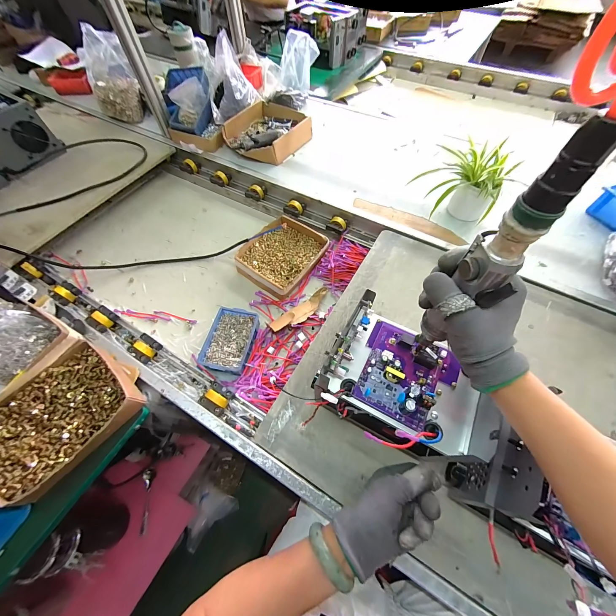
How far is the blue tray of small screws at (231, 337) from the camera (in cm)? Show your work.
Opposite edges: (238, 308), (217, 371)
Actual size ≈ 15.7 cm
Size in pixels = √((238 − 217)² + (371 − 308)²) = 66 px
Focal length ≈ 260 px
Depth = focal length × actual size ÷ size in pixels = 260 × 15.7 ÷ 66 = 61.8 cm
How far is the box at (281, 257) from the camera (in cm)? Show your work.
Opposite edges: (303, 224), (255, 285)
Actual size ≈ 22.2 cm
Size in pixels = √((303 − 255)² + (285 − 224)²) = 78 px
Depth = focal length × actual size ÷ size in pixels = 260 × 22.2 ÷ 78 = 74.0 cm
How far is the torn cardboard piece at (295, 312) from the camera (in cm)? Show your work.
Opposite edges: (271, 330), (327, 290)
Actual size ≈ 17.5 cm
Size in pixels = √((327 − 271)² + (330 − 290)²) = 69 px
Depth = focal length × actual size ÷ size in pixels = 260 × 17.5 ÷ 69 = 65.9 cm
